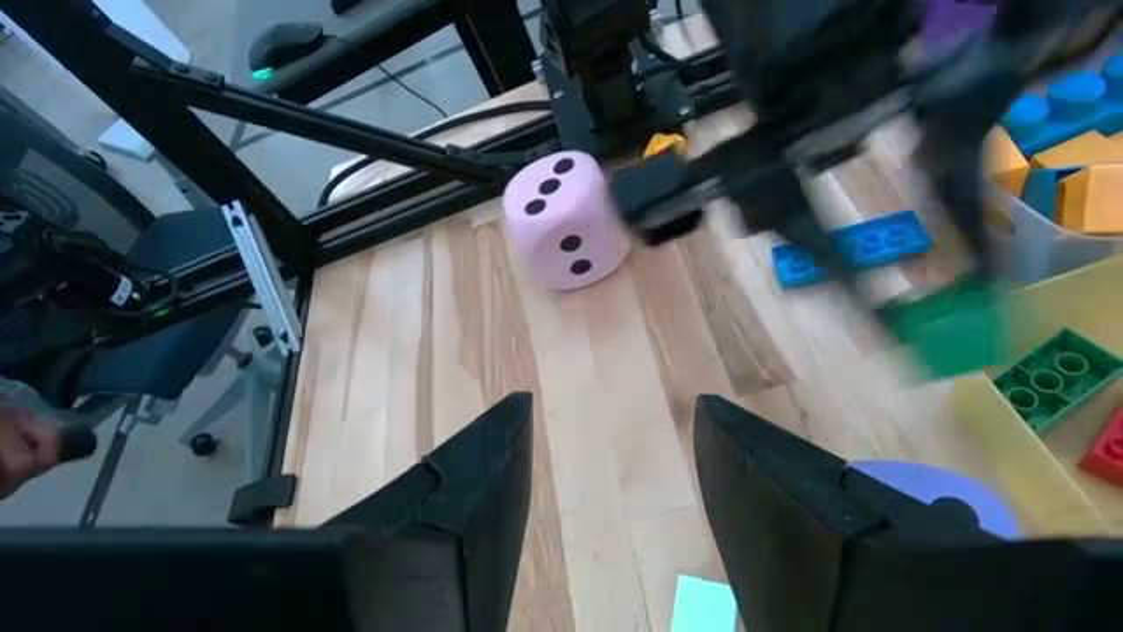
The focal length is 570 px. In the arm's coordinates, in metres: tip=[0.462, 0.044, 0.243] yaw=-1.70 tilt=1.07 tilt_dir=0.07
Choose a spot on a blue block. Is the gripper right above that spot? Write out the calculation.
Blue block: pixel (890, 237)
Going straight down, the gripper lands: below the image
Offset right in the image ≈ 0.140 m
Offset up in the image ≈ 0.228 m
Image right, in the arm's axes = (cos(yaw), sin(yaw)) = (cos(-1.70), sin(-1.70)) = (-0.129, -0.992)
Image up, in the arm's axes = (-sin(yaw), cos(yaw)) = (0.992, -0.129)
Move = offset right * image right + offset up * image up = 0.140 * (-0.129, -0.992) + 0.228 * (0.992, -0.129) = (0.208, -0.168) m
Target = tip + move = (0.462, 0.044) + (0.208, -0.168) = (0.670, -0.124) m
Distance to move = sqrt(0.208^2 + (-0.168)^2) = 0.267 m
Lined up (within 0.02 m)? 0.267 >= 0.02, so no
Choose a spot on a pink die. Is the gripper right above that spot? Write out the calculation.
Pink die: pixel (558, 211)
Going straight down, the gripper lands: below the image
Offset right in the image ≈ -0.074 m
Offset up in the image ≈ 0.264 m
Image right, in the arm's axes = (cos(yaw), sin(yaw)) = (cos(-1.70), sin(-1.70)) = (-0.129, -0.992)
Image up, in the arm's axes = (-sin(yaw), cos(yaw)) = (0.992, -0.129)
Move = offset right * image right + offset up * image up = -0.074 * (-0.129, -0.992) + 0.264 * (0.992, -0.129) = (0.271, 0.039) m
Target = tip + move = (0.462, 0.044) + (0.271, 0.039) = (0.733, 0.083) m
Distance to move = sqrt(0.271^2 + 0.039^2) = 0.274 m
Lined up (within 0.02 m)? 0.274 >= 0.02, so no
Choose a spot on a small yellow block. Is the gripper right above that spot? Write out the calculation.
Small yellow block: pixel (1081, 150)
Going straight down, the gripper lands: below the image
Offset right in the image ≈ 0.248 m
Offset up in the image ≈ 0.240 m
Image right, in the arm's axes = (cos(yaw), sin(yaw)) = (cos(-1.70), sin(-1.70)) = (-0.129, -0.992)
Image up, in the arm's axes = (-sin(yaw), cos(yaw)) = (0.992, -0.129)
Move = offset right * image right + offset up * image up = 0.248 * (-0.129, -0.992) + 0.240 * (0.992, -0.129) = (0.206, -0.277) m
Target = tip + move = (0.462, 0.044) + (0.206, -0.277) = (0.668, -0.233) m
Distance to move = sqrt(0.206^2 + (-0.277)^2) = 0.345 m
Lined up (within 0.02 m)? 0.345 >= 0.02, so no
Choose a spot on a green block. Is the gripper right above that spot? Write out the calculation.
Green block: pixel (1071, 367)
Going straight down, the gripper lands: below the image
Offset right in the image ≈ 0.190 m
Offset up in the image ≈ 0.112 m
Image right, in the arm's axes = (cos(yaw), sin(yaw)) = (cos(-1.70), sin(-1.70)) = (-0.129, -0.992)
Image up, in the arm's axes = (-sin(yaw), cos(yaw)) = (0.992, -0.129)
Move = offset right * image right + offset up * image up = 0.190 * (-0.129, -0.992) + 0.112 * (0.992, -0.129) = (0.087, -0.203) m
Target = tip + move = (0.462, 0.044) + (0.087, -0.203) = (0.549, -0.159) m
Distance to move = sqrt(0.087^2 + (-0.203)^2) = 0.221 m
Lined up (within 0.02 m)? 0.221 >= 0.02, so no
